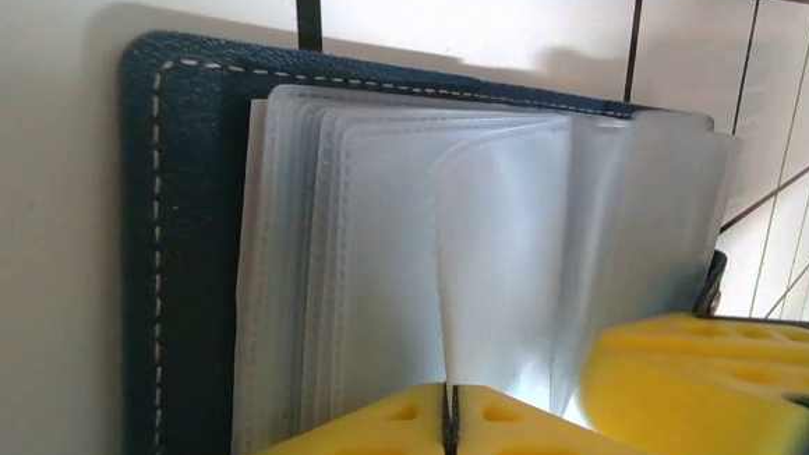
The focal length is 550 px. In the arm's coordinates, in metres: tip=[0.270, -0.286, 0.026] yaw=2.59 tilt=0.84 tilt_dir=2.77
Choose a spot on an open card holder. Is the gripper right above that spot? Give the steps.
Open card holder: at (183, 291)
Where the gripper would land: (421, 392)
Error right in the picture ≈ -0.034 m
Error up in the picture ≈ 0.031 m
Picture right, in the arm's axes = (cos(yaw), sin(yaw)) = (cos(2.59), sin(2.59)) = (-0.852, 0.524)
Picture up, in the arm's axes = (-sin(yaw), cos(yaw)) = (-0.524, -0.852)
Move = error right × picture right + error up × picture up = -0.034 × (-0.852, 0.524) + 0.031 × (-0.524, -0.852) = (0.013, -0.044) m
New position = tip + move = (0.270, -0.286) + (0.013, -0.044) = (0.283, -0.330) m
Length of the move = √(0.013² + (-0.044)²) = 0.046 m
Lined up (within 0.02 m)? 0.046 ≥ 0.02, so no
